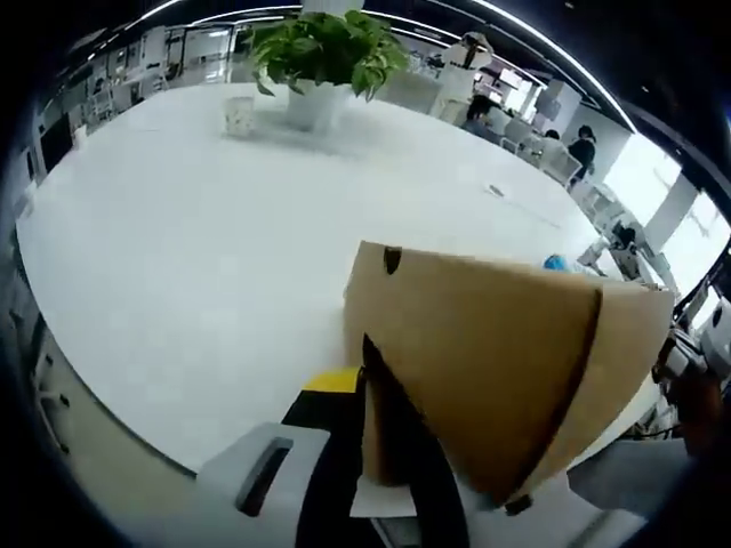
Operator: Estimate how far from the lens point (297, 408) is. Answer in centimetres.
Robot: That's 7.3 centimetres.
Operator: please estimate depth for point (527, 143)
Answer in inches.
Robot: The camera is 103.7 inches from point (527, 143).
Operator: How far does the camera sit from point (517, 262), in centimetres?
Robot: The camera is 36.5 centimetres from point (517, 262).
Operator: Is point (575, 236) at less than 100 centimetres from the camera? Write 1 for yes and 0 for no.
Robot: 1
